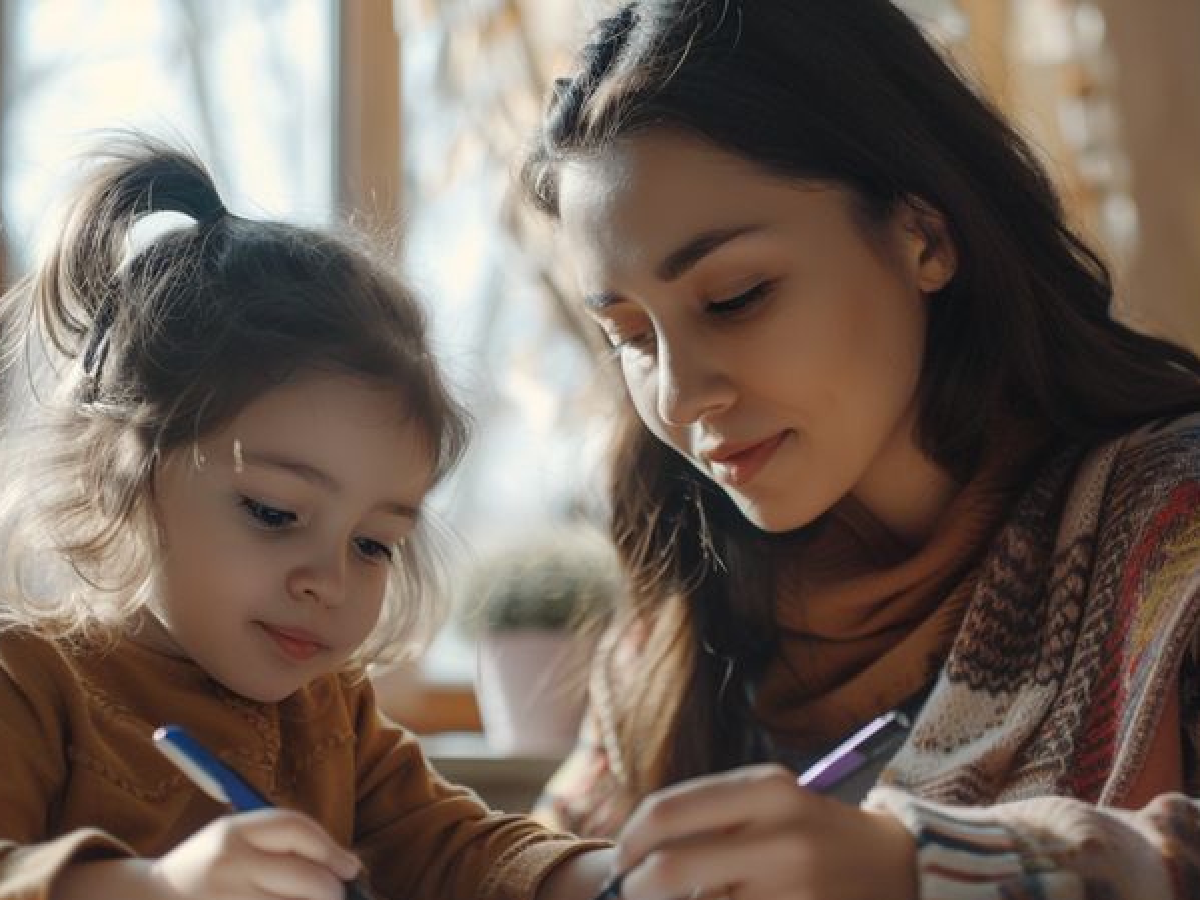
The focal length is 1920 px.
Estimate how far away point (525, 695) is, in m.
2.32
